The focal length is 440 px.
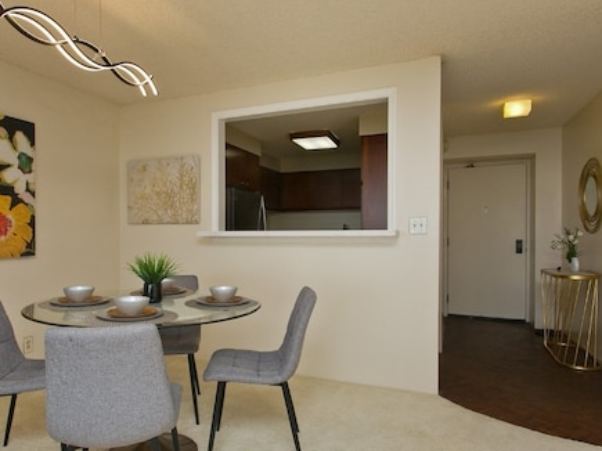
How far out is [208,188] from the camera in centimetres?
386

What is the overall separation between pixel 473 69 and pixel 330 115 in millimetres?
1443

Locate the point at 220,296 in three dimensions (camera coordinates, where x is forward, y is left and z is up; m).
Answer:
(2.25, 0.42, -0.37)

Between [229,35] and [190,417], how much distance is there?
2377 mm

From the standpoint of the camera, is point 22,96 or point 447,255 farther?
point 447,255

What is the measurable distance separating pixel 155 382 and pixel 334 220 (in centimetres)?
526

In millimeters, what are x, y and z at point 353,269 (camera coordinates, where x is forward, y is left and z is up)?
(3410, -392, -335)

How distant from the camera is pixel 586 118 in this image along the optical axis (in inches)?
175

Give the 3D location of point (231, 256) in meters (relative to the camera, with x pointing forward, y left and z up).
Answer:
(3.78, 0.61, -0.27)

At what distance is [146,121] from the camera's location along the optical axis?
412 cm

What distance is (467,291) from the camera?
5.94m

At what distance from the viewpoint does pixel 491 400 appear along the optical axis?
308cm

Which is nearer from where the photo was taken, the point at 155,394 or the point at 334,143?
the point at 155,394

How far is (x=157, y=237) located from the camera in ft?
13.3

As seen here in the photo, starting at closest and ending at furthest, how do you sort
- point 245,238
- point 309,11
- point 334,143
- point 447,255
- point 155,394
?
point 155,394, point 309,11, point 245,238, point 334,143, point 447,255

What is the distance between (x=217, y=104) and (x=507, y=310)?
4373mm

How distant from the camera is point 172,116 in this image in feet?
13.2

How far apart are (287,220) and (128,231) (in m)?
3.03

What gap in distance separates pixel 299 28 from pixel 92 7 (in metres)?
1.19

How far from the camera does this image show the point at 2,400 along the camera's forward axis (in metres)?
2.78

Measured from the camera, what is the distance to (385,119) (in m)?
4.24

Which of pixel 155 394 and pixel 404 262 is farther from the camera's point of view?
pixel 404 262

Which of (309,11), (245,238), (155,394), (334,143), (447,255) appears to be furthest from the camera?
(447,255)
